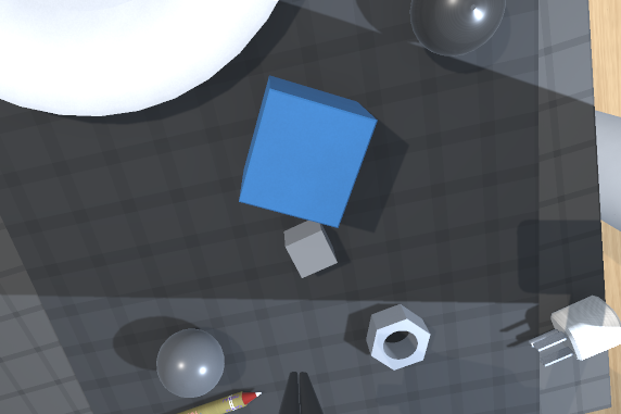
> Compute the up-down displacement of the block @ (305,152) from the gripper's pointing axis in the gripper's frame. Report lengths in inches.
2.6 up
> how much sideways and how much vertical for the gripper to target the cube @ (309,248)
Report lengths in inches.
0.4 right / 0.3 up
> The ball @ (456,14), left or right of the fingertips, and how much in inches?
2.6 right
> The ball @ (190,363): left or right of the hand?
left
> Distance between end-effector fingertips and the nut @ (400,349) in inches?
5.8
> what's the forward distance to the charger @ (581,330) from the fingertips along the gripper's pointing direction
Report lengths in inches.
3.8
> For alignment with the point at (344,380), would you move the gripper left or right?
right
